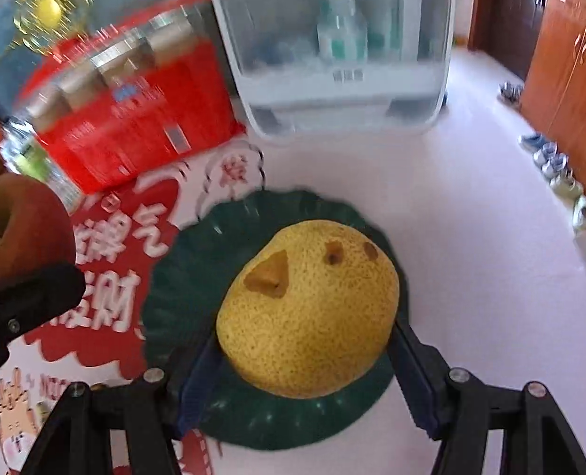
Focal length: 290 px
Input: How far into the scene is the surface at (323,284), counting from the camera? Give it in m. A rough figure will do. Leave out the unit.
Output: 0.09
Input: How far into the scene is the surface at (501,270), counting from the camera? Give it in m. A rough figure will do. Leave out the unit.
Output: 0.23
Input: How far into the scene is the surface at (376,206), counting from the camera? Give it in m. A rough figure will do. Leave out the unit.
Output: 0.30
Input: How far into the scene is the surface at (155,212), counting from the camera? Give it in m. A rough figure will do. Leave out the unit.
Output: 0.34
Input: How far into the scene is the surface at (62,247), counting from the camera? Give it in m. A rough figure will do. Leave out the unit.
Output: 0.09
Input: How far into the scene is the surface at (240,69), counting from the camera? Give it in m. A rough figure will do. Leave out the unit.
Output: 0.27
